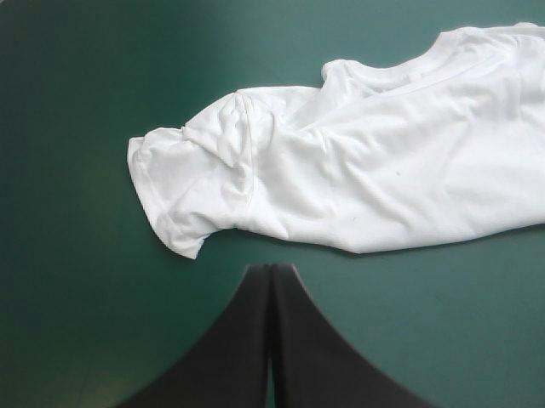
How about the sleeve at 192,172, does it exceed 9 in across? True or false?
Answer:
False
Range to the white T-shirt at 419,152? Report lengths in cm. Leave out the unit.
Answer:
47.1
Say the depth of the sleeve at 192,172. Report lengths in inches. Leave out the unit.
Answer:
19.0
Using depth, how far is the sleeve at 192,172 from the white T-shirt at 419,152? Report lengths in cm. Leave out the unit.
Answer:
25.7
